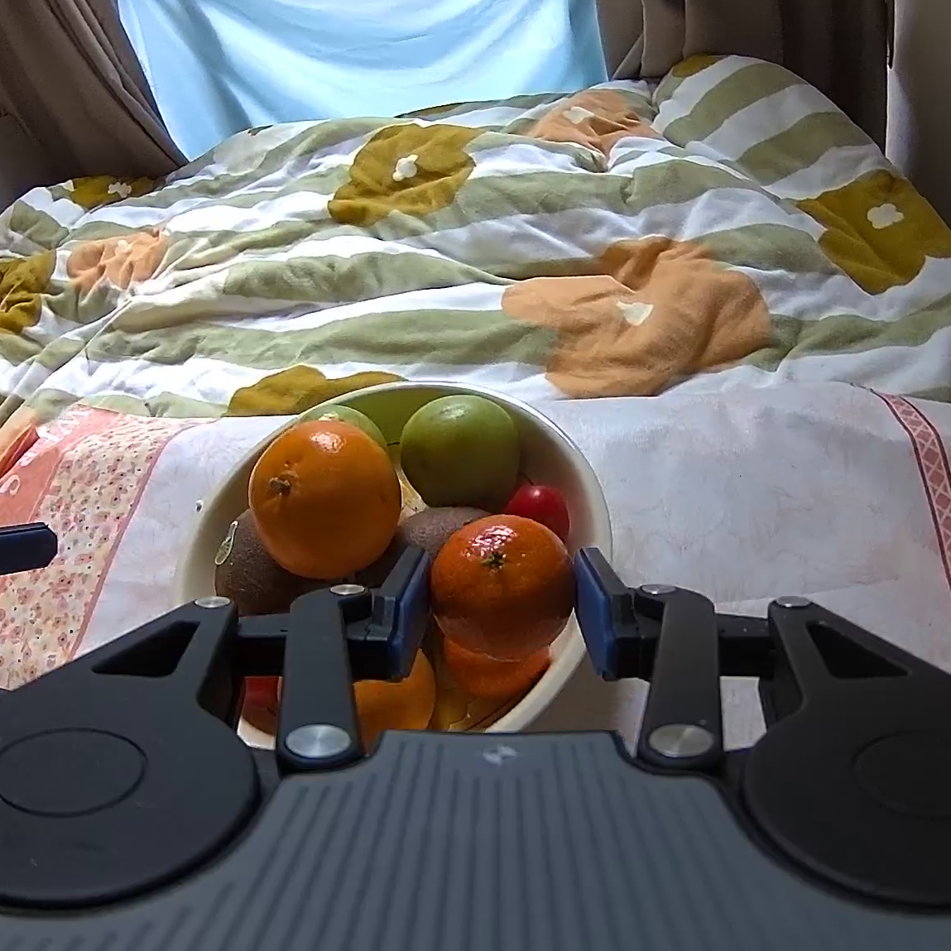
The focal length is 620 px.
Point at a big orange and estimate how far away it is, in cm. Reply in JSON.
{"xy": [324, 487], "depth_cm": 21.3}
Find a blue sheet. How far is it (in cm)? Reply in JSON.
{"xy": [270, 13], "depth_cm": 119.7}
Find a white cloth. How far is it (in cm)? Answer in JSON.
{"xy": [752, 495], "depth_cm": 27.3}
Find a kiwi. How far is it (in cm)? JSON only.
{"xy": [247, 573], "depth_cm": 24.3}
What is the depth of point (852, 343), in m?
0.545
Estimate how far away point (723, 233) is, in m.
0.664
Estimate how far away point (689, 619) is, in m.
0.087
